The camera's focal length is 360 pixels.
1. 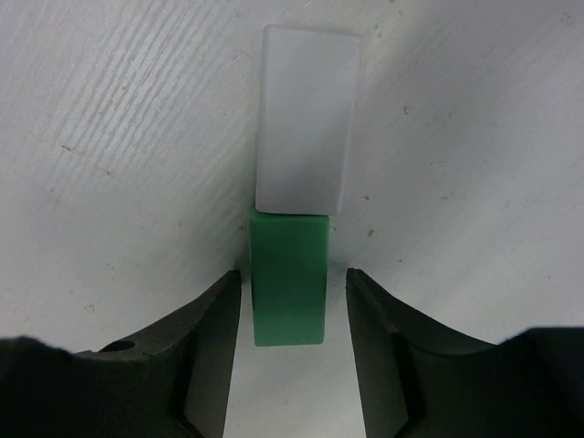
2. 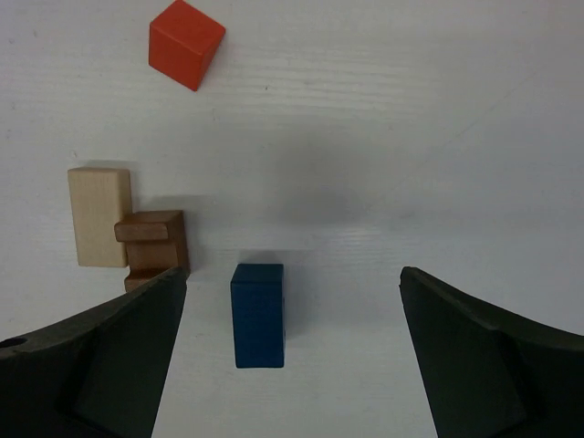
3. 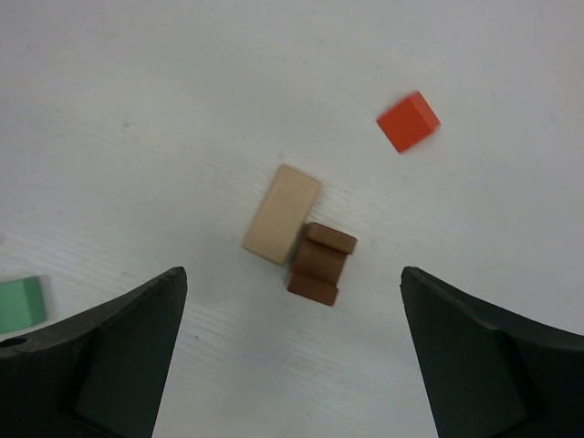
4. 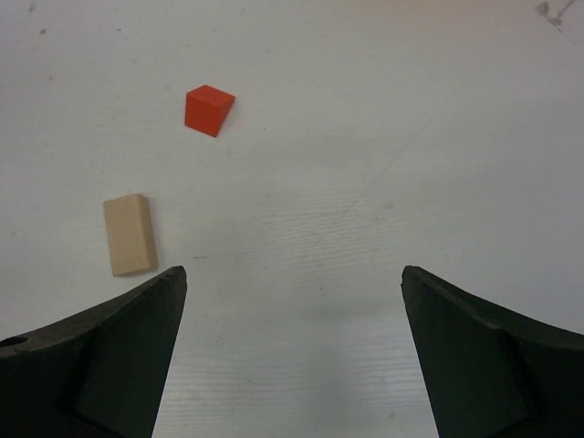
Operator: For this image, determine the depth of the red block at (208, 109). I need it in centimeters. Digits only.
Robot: 27.1
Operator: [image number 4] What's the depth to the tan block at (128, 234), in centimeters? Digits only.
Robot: 26.2
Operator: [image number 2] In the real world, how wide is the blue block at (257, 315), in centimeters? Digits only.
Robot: 2.9
